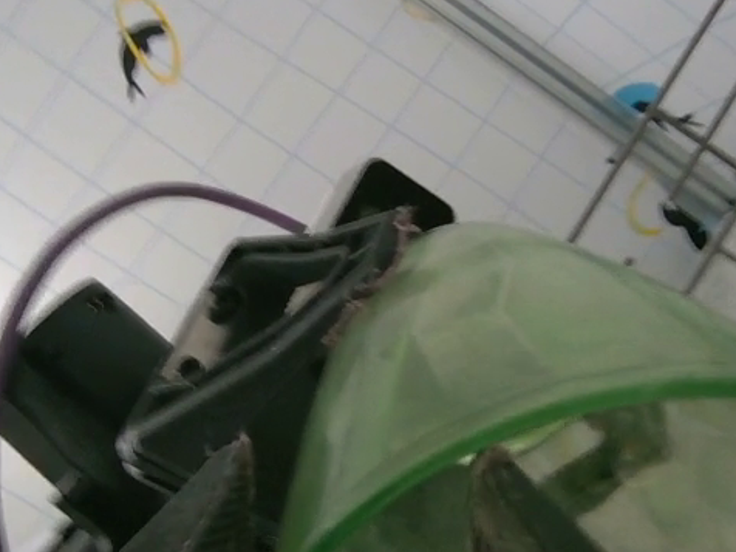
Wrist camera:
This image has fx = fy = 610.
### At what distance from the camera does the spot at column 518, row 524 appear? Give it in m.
0.069 metres

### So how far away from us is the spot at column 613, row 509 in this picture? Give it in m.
0.140 metres

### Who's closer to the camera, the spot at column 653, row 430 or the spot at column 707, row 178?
the spot at column 653, row 430

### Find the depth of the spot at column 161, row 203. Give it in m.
0.692 metres

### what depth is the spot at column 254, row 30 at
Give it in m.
0.692 metres

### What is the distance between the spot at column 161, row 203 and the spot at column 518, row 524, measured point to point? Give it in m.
0.683 metres

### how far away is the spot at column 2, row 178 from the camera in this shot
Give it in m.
0.670 metres

